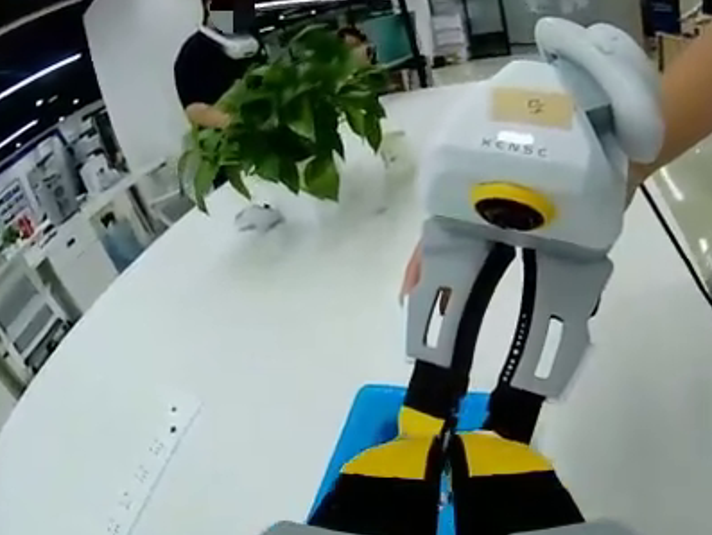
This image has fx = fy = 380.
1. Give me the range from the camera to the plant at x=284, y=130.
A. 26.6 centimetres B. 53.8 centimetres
B
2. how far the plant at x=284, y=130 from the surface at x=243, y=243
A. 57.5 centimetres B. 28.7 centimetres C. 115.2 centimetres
B
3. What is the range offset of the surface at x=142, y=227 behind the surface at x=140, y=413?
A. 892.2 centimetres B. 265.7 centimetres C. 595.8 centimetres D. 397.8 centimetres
B
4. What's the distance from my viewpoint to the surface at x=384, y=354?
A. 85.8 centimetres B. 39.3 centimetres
B
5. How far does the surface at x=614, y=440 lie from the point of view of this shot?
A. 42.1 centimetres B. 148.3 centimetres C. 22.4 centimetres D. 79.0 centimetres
C
